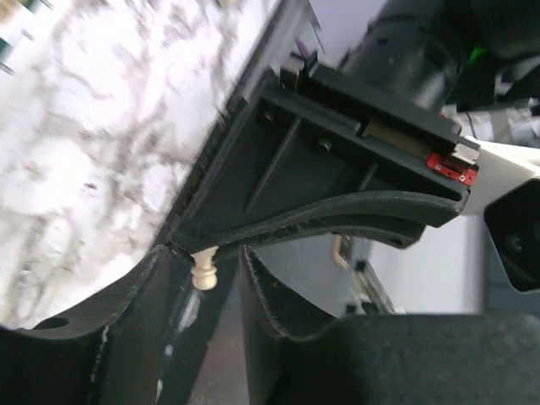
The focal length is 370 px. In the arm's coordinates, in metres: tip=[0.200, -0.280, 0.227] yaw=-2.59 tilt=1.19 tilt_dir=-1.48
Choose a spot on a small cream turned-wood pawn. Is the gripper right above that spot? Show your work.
Small cream turned-wood pawn: pixel (203, 272)
Spot straight below the gripper: (9, 251)
Error right in the image ≈ 0.022 m
Error up in the image ≈ -0.010 m
Image right, in the arm's axes = (cos(yaw), sin(yaw)) = (cos(-2.59), sin(-2.59)) = (-0.852, -0.524)
Image up, in the arm's axes = (-sin(yaw), cos(yaw)) = (0.524, -0.852)
Move = error right × image right + error up × image up = 0.022 × (-0.852, -0.524) + (-0.010) × (0.524, -0.852) = (-0.024, -0.003) m
Target = tip + move = (0.200, -0.280) + (-0.024, -0.003) = (0.176, -0.283) m
Distance to move = √((-0.024)² + (-0.003)²) = 0.024 m
Lined up (within 0.02 m)? 0.024 ≥ 0.02, so no
